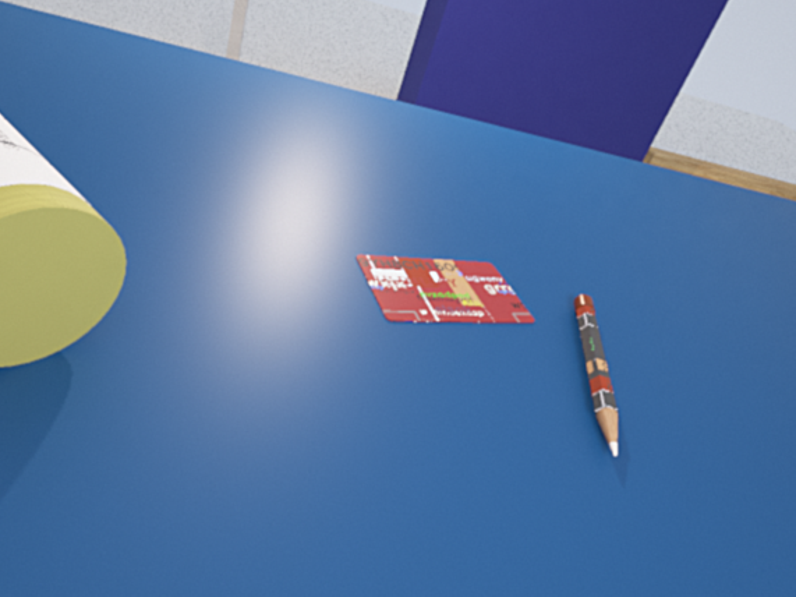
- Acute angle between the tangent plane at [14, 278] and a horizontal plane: 90 deg
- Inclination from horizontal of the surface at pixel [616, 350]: 0 deg
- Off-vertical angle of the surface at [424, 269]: 90 deg
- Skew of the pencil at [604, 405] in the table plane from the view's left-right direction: 82 deg
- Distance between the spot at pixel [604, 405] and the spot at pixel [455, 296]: 92 millimetres
